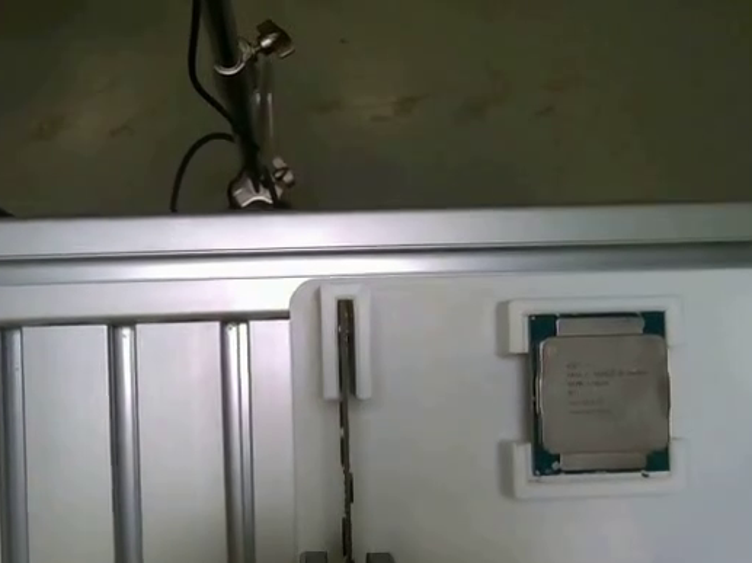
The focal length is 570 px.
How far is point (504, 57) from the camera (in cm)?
110.0
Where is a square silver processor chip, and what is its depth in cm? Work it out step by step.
Position in the image: (602, 386)
Edge pixels: (601, 335), (605, 469)
Span in the image = √((605 − 601)² + (469 − 335)²) = 134 px
Actual span ≈ 4.3 cm
Depth = focal length × actual span / span in the image = 570 × 4.3 / 134 = 18.3 cm
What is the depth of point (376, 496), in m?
0.193
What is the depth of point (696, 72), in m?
1.107
